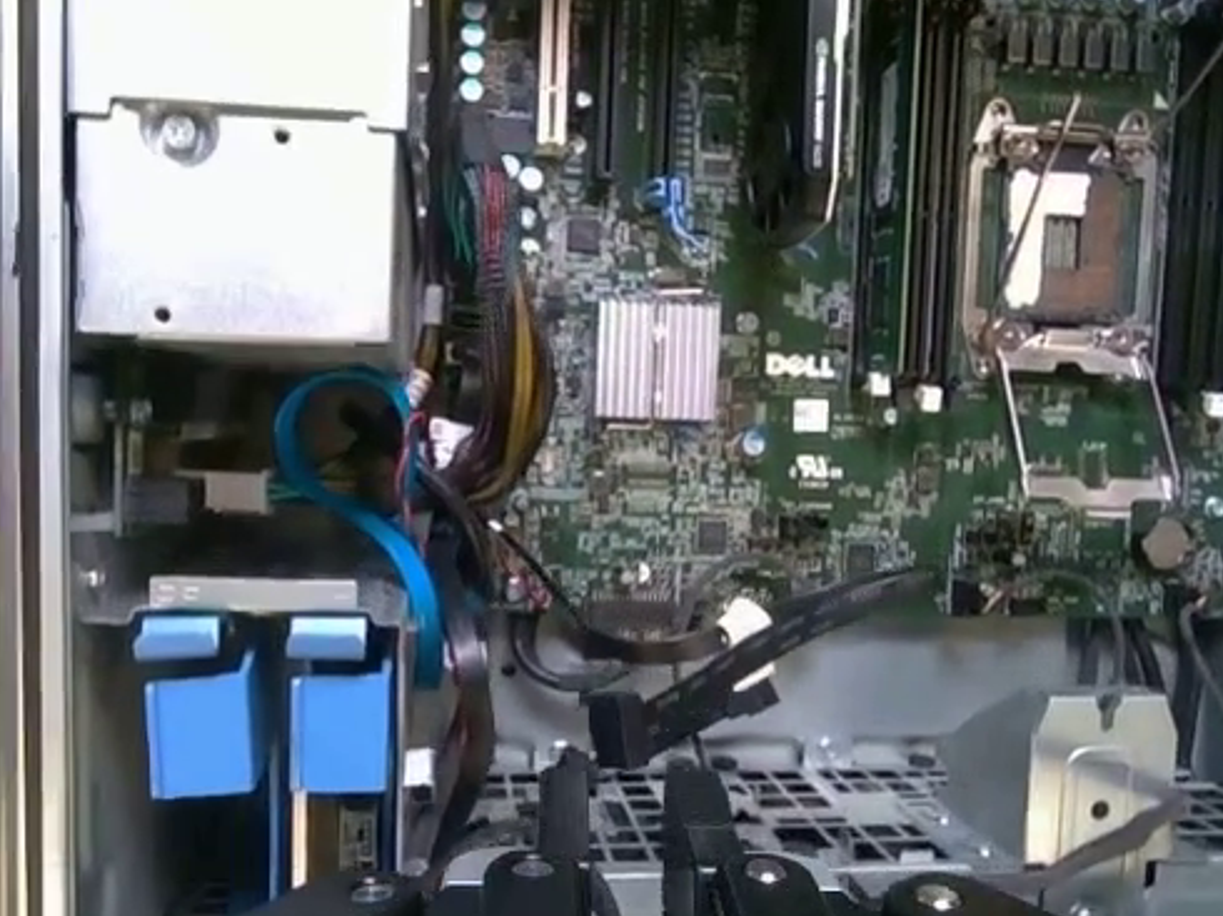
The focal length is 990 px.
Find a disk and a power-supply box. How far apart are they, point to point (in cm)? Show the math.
Disk: pixel (210, 730), depth ≈ 21.3 cm
Power-supply box: pixel (238, 218), depth ≈ 19.6 cm
Difference in the image plane ≈ 10.7 cm
Depth difference = 21.3 − 19.6 = 1.7 cm
Straight-line distance = √(difference in the image plane² + depth difference²) = √(10.7² + 1.7²) = 10.8 cm
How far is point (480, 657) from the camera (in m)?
0.251
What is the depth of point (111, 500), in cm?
21.8
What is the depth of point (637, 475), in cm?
35.6
